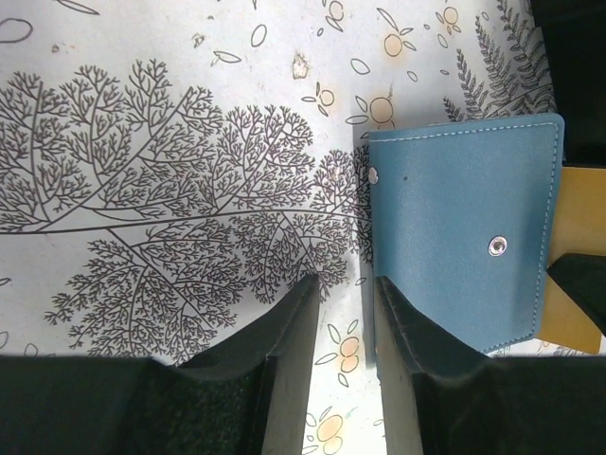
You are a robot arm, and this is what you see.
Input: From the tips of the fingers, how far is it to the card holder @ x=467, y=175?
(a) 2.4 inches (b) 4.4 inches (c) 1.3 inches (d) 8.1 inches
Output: a
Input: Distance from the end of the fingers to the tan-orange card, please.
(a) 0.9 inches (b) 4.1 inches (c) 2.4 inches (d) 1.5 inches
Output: b
